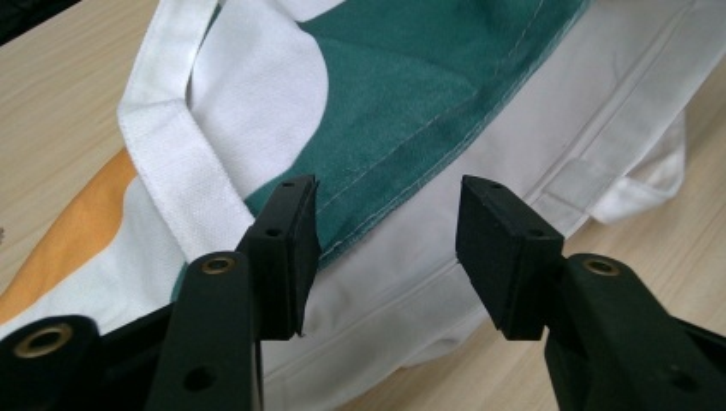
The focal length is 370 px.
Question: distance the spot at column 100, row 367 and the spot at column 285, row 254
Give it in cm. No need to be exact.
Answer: 4 centimeters

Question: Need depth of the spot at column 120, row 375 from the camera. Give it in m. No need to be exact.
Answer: 0.06 meters

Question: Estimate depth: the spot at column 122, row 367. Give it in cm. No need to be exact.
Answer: 6 centimeters

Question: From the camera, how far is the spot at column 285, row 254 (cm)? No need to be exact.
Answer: 8 centimeters

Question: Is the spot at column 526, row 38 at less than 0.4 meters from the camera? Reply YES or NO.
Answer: YES

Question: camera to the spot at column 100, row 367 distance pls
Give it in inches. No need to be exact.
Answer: 2 inches

